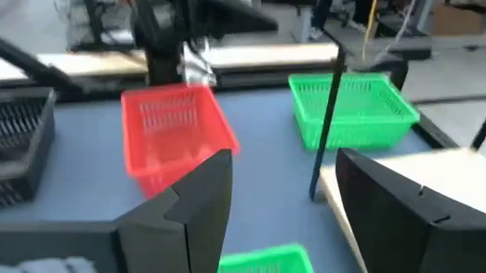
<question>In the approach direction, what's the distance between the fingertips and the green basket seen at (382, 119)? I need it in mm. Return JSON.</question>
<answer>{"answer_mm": 258}</answer>
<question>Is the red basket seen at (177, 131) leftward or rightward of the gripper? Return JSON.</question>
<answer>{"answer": "left"}</answer>
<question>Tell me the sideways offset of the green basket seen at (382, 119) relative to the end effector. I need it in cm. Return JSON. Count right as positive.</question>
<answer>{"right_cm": 15.3}</answer>
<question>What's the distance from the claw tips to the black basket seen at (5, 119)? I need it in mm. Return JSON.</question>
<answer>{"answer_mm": 431}</answer>
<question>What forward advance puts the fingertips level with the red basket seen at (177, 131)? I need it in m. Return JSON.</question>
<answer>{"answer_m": 0.285}</answer>
